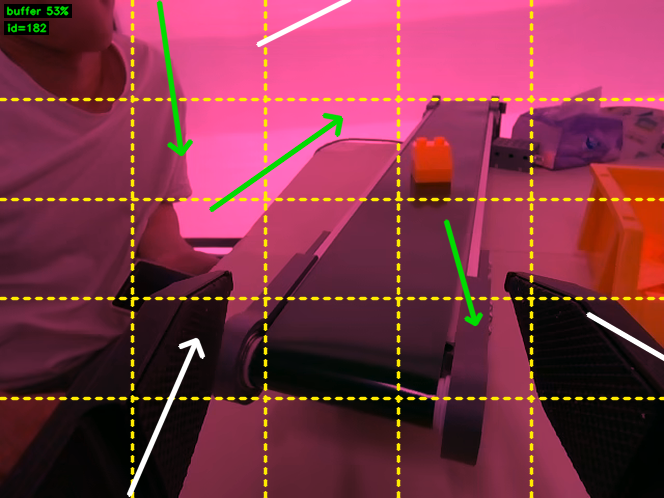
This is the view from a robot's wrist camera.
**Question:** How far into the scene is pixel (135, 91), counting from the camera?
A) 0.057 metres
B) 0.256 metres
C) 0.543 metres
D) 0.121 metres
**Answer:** C) 0.543 metres

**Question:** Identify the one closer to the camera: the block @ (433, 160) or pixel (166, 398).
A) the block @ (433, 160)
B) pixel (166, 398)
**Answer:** B) pixel (166, 398)

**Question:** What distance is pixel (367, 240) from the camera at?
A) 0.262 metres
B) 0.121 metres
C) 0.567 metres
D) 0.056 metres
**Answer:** A) 0.262 metres

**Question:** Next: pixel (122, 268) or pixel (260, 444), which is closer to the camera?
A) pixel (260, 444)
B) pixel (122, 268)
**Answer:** A) pixel (260, 444)

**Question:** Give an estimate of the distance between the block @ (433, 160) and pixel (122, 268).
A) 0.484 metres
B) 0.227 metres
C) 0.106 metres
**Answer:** A) 0.484 metres

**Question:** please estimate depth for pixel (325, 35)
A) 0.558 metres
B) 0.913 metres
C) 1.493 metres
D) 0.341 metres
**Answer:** B) 0.913 metres

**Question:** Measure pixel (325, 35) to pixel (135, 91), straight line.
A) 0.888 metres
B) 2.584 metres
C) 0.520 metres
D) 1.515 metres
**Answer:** C) 0.520 metres

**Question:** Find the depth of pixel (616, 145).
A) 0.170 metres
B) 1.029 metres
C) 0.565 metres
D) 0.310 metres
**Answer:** C) 0.565 metres

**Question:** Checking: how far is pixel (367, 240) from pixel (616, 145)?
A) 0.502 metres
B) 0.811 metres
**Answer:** A) 0.502 metres

